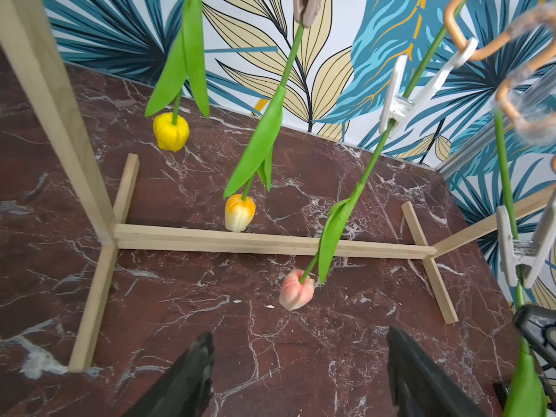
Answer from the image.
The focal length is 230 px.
TCP lateral offset to the white clip located at (x=528, y=254): Right 0.154 m.
the white clip located at (x=528, y=254) forward separation from the jaw tips along the gripper's pointing direction: 0.065 m.
